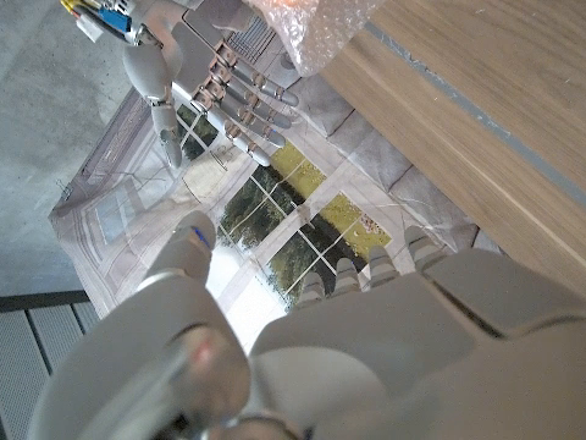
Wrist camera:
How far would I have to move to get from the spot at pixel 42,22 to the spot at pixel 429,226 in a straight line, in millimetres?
About 1095 mm.

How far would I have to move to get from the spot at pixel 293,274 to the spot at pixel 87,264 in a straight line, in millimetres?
About 631 mm.

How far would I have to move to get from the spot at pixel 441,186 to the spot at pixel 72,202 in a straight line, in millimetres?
About 1098 mm.

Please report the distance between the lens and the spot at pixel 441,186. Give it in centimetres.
About 52 cm.

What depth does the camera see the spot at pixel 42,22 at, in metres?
About 0.77 m.

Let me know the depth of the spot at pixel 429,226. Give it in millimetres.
About 522 mm.

